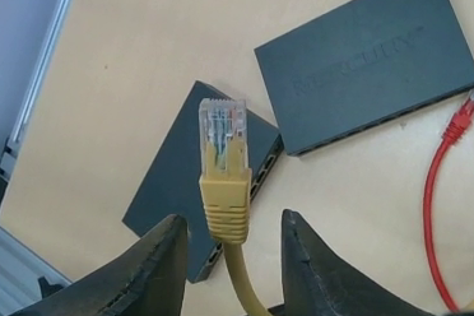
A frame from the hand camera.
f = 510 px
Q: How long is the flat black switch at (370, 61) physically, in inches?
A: I'd put the flat black switch at (370, 61) at 6 inches.
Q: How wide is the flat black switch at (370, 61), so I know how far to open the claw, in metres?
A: 0.10 metres or so.
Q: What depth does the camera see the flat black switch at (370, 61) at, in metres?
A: It's about 0.39 metres away.
